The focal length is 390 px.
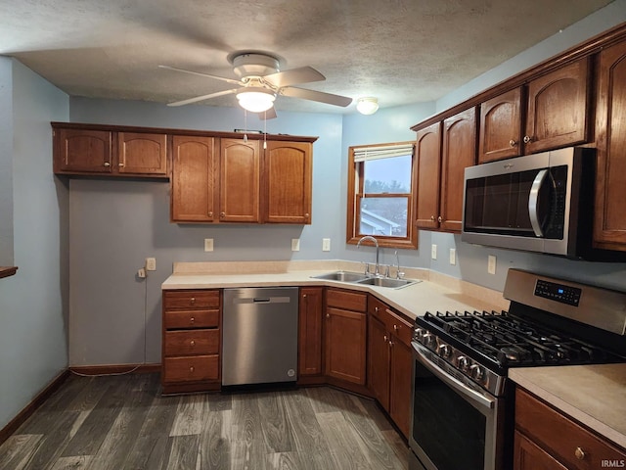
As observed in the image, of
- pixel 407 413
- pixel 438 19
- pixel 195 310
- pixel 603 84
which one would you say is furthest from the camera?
pixel 195 310

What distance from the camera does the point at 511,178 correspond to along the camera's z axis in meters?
1.95

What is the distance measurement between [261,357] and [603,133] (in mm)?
2705

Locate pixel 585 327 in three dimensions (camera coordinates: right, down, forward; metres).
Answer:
(1.22, 0.42, 1.77)

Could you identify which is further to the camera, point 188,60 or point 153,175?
point 153,175

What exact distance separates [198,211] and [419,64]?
2.11 m

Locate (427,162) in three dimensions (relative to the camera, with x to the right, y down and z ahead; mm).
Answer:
(849, -538, 2904)

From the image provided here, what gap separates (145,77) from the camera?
2969 mm

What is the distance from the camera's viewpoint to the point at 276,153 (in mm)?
3555

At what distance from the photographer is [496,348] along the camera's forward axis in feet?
5.42

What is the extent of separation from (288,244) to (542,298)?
7.79 feet

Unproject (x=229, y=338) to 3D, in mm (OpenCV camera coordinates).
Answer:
(-676, 835, 3182)

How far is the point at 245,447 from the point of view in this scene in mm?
2504

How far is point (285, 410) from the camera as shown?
298 cm

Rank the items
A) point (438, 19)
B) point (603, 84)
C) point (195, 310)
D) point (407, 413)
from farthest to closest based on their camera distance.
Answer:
point (195, 310) > point (407, 413) > point (438, 19) > point (603, 84)

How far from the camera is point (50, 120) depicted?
318 centimetres

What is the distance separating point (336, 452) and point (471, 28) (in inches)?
102

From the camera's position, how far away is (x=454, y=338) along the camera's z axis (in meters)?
1.81

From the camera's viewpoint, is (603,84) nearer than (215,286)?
Yes

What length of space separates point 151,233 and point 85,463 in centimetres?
191

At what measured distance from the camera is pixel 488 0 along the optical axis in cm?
184

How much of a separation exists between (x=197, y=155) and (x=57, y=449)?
2313 millimetres

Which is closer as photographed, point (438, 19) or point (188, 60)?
point (438, 19)
